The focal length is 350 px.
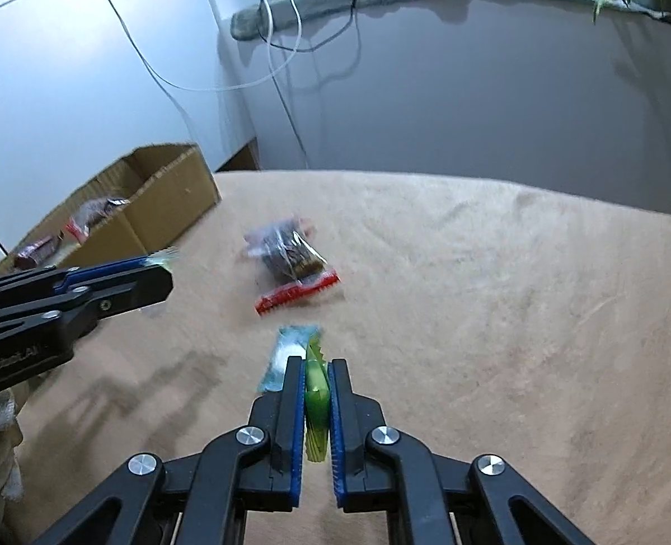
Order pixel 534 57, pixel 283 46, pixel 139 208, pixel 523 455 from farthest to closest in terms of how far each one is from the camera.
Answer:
pixel 283 46, pixel 534 57, pixel 139 208, pixel 523 455

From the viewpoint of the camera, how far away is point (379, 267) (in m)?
0.23

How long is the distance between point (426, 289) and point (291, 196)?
160 mm

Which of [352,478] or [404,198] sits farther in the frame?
[404,198]

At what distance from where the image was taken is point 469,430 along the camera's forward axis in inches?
5.55

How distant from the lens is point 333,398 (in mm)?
90

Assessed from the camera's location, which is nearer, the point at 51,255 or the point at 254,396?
the point at 254,396

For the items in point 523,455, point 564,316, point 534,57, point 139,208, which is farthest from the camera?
point 534,57

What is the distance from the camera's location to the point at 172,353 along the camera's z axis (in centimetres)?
20.3

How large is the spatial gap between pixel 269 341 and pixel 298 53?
0.64 metres

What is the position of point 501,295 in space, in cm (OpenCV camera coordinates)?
(10.0, 1.3, 19.0)

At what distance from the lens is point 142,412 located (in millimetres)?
173

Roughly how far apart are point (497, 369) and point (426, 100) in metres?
0.58

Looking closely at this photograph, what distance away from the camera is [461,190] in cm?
26.8

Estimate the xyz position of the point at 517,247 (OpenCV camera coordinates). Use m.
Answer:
(0.126, -0.018, 0.214)

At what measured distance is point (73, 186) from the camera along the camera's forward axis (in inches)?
16.10

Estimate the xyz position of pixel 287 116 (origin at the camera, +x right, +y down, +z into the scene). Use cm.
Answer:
(-10.5, -36.0, 73.1)

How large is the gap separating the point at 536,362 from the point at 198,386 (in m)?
0.19

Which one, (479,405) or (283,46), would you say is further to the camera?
(283,46)

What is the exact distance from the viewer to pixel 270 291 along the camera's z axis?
227 mm

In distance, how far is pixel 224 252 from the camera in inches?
10.53

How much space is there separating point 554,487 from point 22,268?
0.42 meters

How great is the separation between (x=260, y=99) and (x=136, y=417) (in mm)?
742
